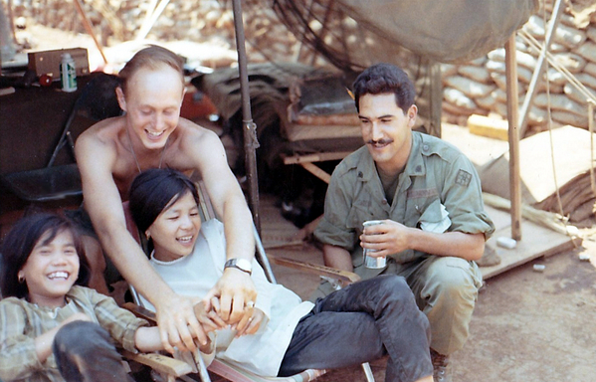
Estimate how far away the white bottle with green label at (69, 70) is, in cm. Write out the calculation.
Edges: (66, 52), (69, 92)
Actual span ≈ 30.5 cm
Span in the image = √((69 - 66)² + (92 - 52)²) = 40 px
Focal length ≈ 690 px
Depth = focal length × actual span / span in the image = 690 × 30.5 / 40 = 526.1 cm
